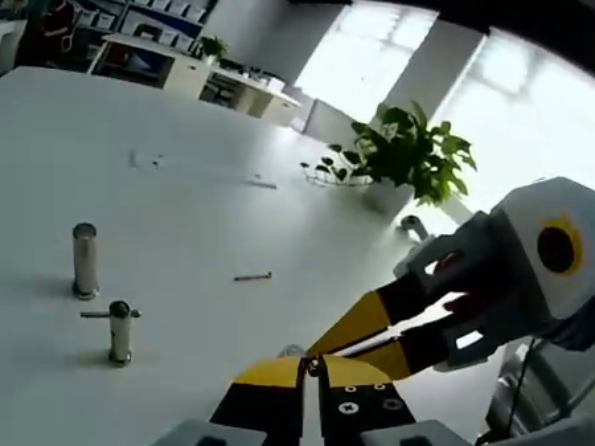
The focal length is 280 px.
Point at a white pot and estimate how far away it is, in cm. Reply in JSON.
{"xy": [382, 195], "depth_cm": 82.9}
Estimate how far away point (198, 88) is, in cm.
239.2
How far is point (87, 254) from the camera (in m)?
0.16
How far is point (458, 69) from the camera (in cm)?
212.8
